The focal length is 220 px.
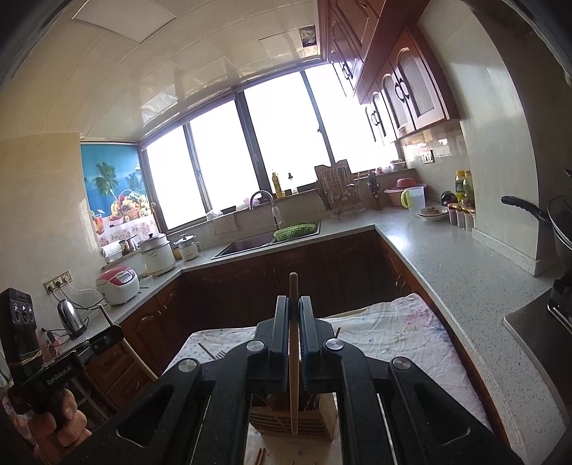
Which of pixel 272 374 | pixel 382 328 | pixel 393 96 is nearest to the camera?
pixel 272 374

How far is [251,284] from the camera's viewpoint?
149.4cm

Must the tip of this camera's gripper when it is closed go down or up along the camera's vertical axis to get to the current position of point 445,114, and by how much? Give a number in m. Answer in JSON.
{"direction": "up", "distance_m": 0.494}

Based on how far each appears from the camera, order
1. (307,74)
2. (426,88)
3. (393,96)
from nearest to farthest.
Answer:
(426,88) → (393,96) → (307,74)

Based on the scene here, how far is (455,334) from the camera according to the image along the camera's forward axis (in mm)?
376

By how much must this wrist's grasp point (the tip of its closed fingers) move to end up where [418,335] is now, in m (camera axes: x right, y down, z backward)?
(0.302, 0.178, -0.297)

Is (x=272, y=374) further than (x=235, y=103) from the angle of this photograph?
No

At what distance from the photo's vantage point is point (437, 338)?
39.1 cm

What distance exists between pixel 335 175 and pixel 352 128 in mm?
625

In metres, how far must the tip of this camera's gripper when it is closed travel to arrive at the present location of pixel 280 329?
0.045

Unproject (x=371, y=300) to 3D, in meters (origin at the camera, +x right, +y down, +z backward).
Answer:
(0.550, 0.373, -1.393)

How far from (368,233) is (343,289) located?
1.316 feet

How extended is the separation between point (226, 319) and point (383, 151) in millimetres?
1955

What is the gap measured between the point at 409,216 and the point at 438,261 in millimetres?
640

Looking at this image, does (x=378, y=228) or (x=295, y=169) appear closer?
(x=378, y=228)

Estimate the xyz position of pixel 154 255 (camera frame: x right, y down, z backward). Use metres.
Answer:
(-1.078, 0.085, -1.511)

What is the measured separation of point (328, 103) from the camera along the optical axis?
1707 mm

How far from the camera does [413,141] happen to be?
141.2 cm

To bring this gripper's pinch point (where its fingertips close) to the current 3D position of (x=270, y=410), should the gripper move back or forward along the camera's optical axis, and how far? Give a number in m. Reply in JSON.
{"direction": "forward", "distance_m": 0.124}

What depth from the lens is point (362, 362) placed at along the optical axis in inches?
2.45

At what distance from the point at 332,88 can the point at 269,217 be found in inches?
53.57

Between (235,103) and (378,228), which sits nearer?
(378,228)

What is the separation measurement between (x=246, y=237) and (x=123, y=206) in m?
1.359

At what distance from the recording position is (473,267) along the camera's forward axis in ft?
1.601

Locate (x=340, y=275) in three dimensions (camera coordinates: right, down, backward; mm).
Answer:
(318, 192, -1377)

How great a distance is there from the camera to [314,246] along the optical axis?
134.8 cm

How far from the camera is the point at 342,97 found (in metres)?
1.659
